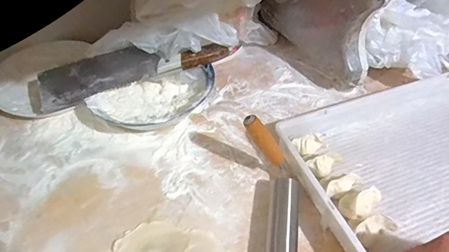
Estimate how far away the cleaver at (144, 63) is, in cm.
60.2
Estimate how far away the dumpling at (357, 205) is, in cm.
46.2
